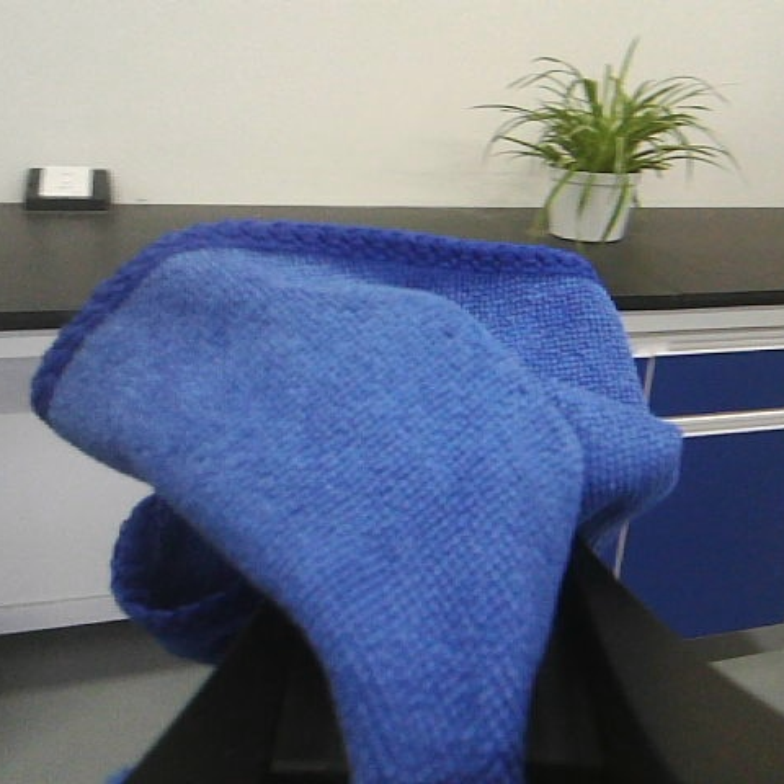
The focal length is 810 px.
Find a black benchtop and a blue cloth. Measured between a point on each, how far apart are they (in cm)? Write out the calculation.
Black benchtop: at (761, 253), depth ~ 152.8 cm
Blue cloth: at (351, 489), depth ~ 9.2 cm
Gap in the image plane ~ 66.5 cm
Depth gap = 152.8 - 9.2 = 143.6 cm
Distance = sqrt(gap in the image plane**2 + depth gap**2) = sqrt(66.5**2 + 143.6**2) = 158.3 cm
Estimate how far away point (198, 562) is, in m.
0.129
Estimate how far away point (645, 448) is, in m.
0.114
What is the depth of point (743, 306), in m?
1.287
